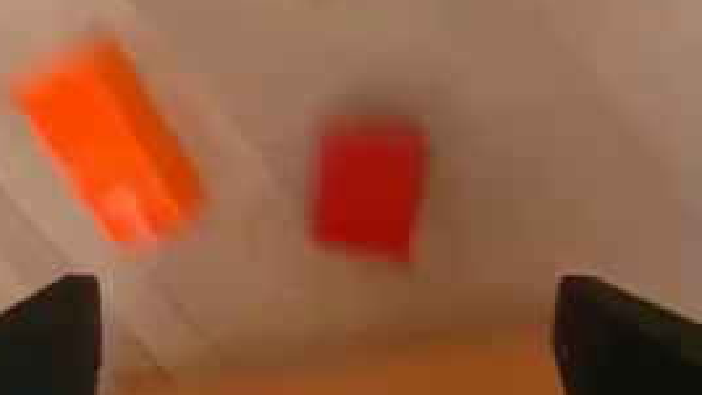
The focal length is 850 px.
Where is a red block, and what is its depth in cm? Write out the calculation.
Pixel: (370, 189)
Opposite edges: (363, 252), (376, 121)
Span in pixels = √((376 − 363)² + (252 − 121)²) = 132 px
Physical span ≈ 3.9 cm
Depth = focal length × physical span / span in pixels = 850 × 3.9 / 132 = 25.1 cm
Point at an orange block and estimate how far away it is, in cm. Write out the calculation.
Pixel: (85, 100)
Opposite edges: (57, 58), (173, 232)
Span in pixels = √((173 − 57)² + (232 − 58)²) = 209 px
Physical span ≈ 6.5 cm
Depth = focal length × physical span / span in pixels = 850 × 6.5 / 209 = 26.4 cm
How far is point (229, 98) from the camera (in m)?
0.262
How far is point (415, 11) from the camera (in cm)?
23.1
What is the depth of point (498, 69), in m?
0.230
